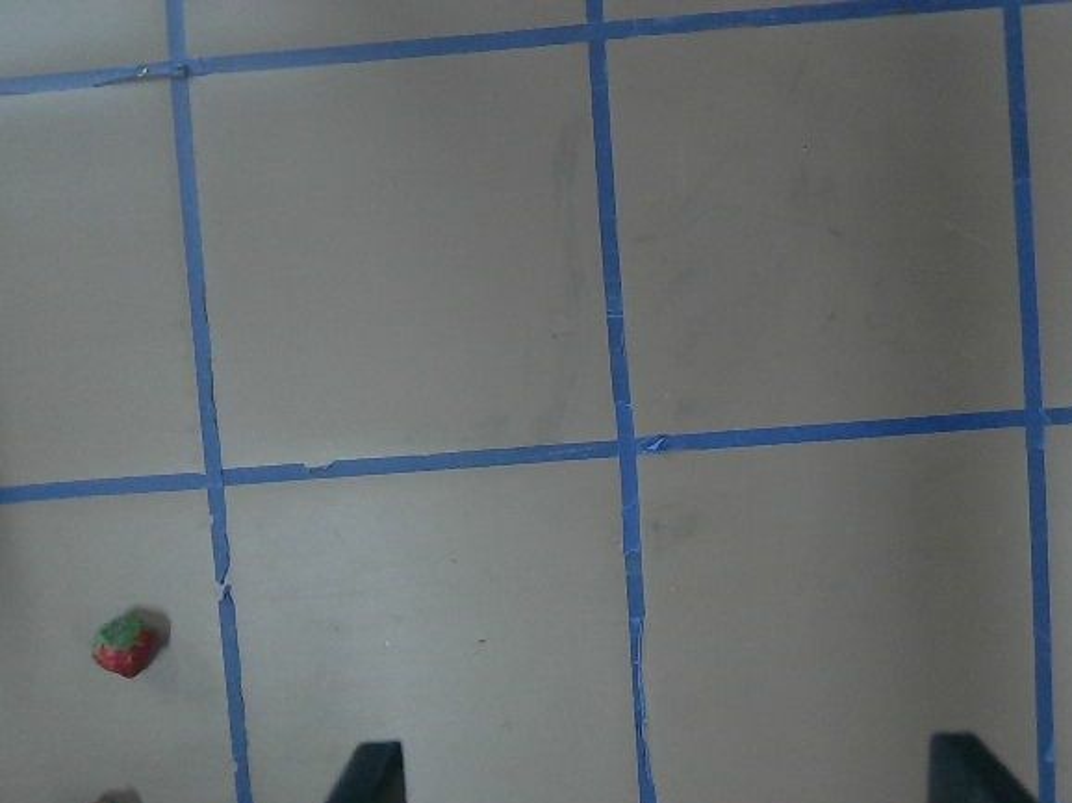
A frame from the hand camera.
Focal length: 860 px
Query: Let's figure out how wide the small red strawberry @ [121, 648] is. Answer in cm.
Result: 3.2 cm
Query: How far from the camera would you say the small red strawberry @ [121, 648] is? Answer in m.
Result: 0.494 m
